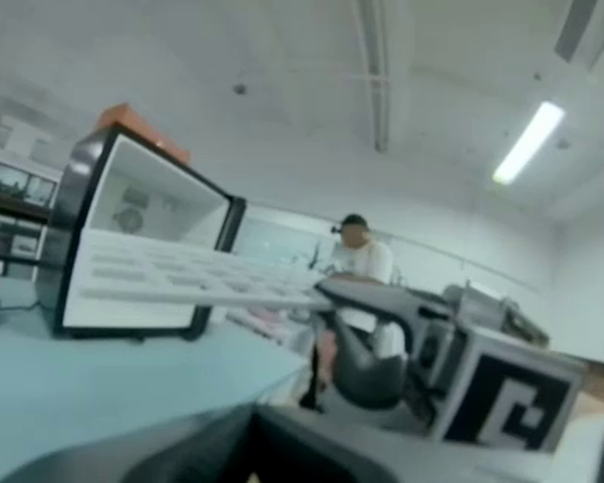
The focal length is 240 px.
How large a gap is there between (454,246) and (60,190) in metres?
4.134

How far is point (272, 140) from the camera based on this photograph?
13.601 feet

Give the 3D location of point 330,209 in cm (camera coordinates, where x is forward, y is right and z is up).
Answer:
(380.5, 44.3, 50.5)

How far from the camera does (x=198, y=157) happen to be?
13.636 feet

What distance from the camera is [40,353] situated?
9.35 inches

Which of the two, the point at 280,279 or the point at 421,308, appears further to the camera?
the point at 280,279

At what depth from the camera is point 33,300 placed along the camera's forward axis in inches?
14.70

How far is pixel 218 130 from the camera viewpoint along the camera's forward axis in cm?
424.8

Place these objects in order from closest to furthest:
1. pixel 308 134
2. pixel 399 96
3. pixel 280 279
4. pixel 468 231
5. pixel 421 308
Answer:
pixel 421 308 → pixel 280 279 → pixel 399 96 → pixel 468 231 → pixel 308 134

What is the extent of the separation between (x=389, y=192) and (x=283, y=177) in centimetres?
170.4

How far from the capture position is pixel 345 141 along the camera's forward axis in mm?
3989

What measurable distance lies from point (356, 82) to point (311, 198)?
5.822 ft

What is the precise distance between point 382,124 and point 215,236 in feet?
11.012

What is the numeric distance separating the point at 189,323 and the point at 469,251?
12.873 ft

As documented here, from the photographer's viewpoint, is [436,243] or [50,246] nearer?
[50,246]

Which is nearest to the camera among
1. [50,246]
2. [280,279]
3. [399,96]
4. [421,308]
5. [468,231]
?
[421,308]

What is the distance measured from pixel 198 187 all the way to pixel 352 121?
3.587 metres

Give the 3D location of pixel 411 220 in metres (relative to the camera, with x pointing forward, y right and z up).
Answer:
(3.573, 1.645, 0.348)

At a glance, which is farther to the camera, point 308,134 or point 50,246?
point 308,134

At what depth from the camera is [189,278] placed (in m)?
0.124

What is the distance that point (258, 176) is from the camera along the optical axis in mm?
4070

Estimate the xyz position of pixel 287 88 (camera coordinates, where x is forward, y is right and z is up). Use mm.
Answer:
(3108, -118, 2112)

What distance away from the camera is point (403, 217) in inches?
141.91
